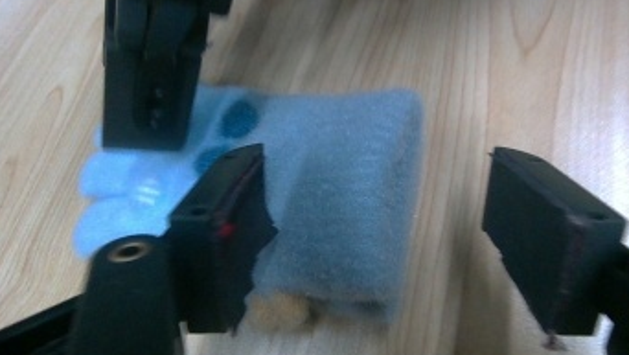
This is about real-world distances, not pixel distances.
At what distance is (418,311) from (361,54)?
98mm

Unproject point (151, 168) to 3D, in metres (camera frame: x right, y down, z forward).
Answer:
(-0.050, -0.003, 0.125)

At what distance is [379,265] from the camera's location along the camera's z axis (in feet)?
0.28

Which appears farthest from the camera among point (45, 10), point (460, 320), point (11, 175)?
point (45, 10)

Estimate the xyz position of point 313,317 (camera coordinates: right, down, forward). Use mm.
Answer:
(0, 42, 123)

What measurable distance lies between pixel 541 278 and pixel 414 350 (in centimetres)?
5.1

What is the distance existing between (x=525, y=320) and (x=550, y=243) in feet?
0.15

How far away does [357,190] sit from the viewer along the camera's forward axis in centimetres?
8.8

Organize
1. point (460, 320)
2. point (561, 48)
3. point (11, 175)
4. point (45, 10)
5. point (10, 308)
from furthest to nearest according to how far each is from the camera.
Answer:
point (45, 10) → point (11, 175) → point (10, 308) → point (561, 48) → point (460, 320)

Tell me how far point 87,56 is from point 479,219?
0.702 feet

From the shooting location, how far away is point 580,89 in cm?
12.2

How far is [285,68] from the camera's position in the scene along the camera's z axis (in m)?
0.17

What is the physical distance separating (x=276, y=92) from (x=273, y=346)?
9.5 cm

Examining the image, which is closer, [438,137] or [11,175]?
[438,137]

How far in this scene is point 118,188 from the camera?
0.14 m

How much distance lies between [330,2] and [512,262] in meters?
0.14

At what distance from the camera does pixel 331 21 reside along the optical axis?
16.9 centimetres

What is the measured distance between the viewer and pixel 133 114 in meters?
0.12

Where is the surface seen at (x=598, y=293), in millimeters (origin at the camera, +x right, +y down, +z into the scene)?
(48, 19, 64)

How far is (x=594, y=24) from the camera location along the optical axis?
0.13 m

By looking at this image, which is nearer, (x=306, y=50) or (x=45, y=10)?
(x=306, y=50)

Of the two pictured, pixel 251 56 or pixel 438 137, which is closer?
pixel 438 137

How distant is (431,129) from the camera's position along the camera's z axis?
0.440 ft
